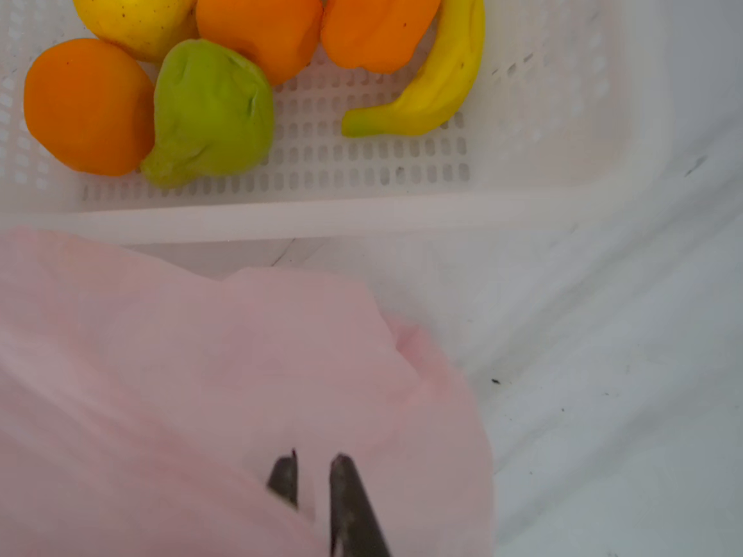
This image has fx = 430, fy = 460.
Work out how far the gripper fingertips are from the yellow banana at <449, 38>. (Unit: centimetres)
The gap is 22.4 cm.

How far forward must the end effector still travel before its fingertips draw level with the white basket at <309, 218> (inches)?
3.6 in more.

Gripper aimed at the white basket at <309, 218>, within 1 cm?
no

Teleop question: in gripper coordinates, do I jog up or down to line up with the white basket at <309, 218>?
It's up in the gripper's frame.

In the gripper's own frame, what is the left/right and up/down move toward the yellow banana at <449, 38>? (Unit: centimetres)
It's 7.5 cm right and 7.6 cm up.

